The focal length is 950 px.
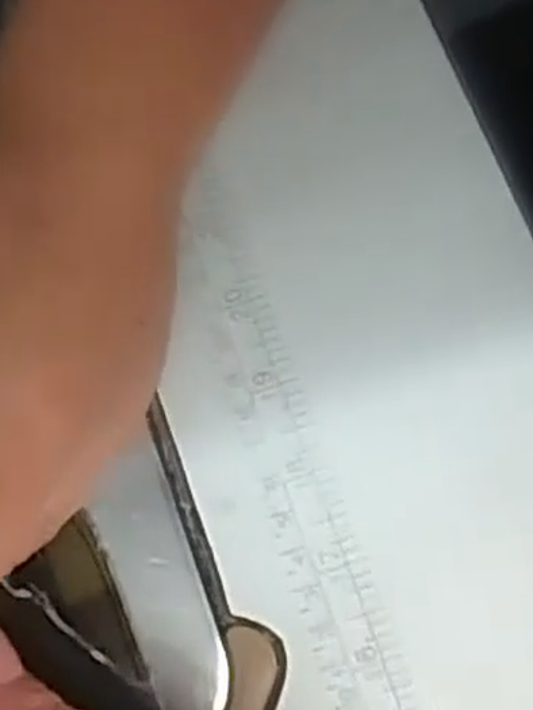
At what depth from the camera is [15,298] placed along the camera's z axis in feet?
0.682

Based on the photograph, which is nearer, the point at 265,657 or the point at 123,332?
the point at 123,332

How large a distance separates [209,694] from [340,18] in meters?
0.200

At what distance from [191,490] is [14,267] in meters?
0.094

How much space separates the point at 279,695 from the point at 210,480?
0.057 meters

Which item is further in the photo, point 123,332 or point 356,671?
point 356,671

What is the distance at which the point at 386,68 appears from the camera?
29.7 centimetres

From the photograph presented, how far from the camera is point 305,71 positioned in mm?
291

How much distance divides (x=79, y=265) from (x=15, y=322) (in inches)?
0.90

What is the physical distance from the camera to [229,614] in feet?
0.885

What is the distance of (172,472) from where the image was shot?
0.901 ft

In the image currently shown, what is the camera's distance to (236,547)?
272 millimetres

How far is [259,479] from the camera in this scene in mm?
274

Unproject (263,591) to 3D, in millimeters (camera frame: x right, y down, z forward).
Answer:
(-2, 63, 270)

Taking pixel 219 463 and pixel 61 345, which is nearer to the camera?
pixel 61 345

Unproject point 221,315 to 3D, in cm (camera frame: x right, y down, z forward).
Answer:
(-1.3, -1.2, 27.8)

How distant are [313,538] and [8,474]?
9.8cm

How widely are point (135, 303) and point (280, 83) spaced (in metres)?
0.103

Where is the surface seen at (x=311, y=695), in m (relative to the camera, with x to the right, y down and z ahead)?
(0.011, 0.088, 0.267)

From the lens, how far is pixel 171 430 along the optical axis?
0.276m

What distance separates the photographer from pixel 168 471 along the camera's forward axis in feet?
0.900
